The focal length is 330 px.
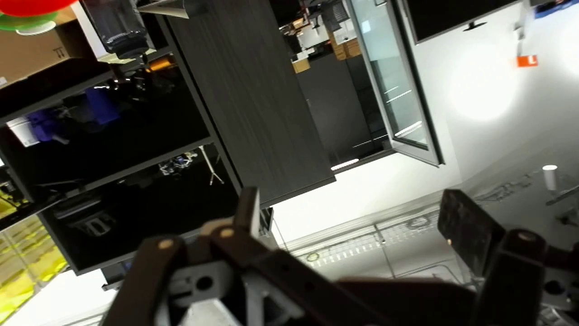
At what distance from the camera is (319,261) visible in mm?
3982

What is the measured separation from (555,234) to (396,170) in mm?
1837

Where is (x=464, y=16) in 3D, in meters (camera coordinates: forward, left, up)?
(2.906, -1.530, 1.284)

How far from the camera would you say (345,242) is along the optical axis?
3882 millimetres

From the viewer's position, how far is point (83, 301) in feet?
13.166

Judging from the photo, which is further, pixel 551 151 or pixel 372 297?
pixel 551 151

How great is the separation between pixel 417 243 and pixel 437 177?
0.807m

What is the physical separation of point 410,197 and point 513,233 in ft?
12.392

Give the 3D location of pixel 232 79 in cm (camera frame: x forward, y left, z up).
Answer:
(129.1, 22.4, 32.3)

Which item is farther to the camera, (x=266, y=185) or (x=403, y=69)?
(x=403, y=69)

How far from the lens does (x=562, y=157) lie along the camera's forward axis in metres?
3.358

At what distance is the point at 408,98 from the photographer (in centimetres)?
335.1

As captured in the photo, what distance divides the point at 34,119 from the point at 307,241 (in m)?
3.005

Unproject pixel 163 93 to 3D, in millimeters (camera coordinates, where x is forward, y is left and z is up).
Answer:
(1451, 552, 303)

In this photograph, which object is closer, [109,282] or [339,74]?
[109,282]

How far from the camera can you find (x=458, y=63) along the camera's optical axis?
3.137 m

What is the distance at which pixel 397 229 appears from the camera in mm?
3772

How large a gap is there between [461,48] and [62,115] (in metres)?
3.192

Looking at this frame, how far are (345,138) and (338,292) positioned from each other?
15.230ft

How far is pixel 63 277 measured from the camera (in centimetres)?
392.3

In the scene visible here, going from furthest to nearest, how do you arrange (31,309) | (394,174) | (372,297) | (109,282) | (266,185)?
(31,309) → (394,174) → (109,282) → (266,185) → (372,297)

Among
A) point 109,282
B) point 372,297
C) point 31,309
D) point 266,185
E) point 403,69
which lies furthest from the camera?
point 31,309

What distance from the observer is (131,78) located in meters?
1.375
